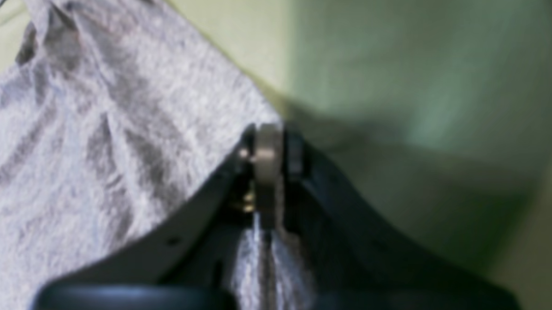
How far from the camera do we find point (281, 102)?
137 millimetres

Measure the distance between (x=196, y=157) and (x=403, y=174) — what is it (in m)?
0.10

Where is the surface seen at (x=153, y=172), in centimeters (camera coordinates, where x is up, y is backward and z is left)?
(-1.0, -14.2, 6.8)

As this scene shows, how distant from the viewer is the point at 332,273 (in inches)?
2.72

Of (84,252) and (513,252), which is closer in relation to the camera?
(513,252)

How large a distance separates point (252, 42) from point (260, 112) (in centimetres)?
4.4

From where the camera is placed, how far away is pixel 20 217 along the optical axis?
180 mm

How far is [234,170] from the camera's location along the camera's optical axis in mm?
88

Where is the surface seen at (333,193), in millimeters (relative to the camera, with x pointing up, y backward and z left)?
(-11, -75, -17)

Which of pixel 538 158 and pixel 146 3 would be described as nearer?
pixel 538 158

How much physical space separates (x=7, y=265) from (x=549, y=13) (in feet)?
1.17

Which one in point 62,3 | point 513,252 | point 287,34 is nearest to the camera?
point 513,252

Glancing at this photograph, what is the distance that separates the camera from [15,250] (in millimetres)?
184

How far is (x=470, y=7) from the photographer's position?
115 mm

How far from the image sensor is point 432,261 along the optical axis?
53 millimetres

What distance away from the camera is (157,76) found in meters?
0.16

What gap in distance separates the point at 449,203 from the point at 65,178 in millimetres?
224

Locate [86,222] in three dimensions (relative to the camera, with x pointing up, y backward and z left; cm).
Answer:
(-4.2, -15.7, 11.8)

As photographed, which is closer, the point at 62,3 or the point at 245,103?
the point at 245,103

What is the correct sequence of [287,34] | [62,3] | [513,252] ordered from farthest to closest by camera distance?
[62,3] > [287,34] > [513,252]

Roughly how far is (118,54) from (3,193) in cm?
14.0

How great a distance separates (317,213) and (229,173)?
3.2 centimetres

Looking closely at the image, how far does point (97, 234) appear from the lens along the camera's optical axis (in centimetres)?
14.8
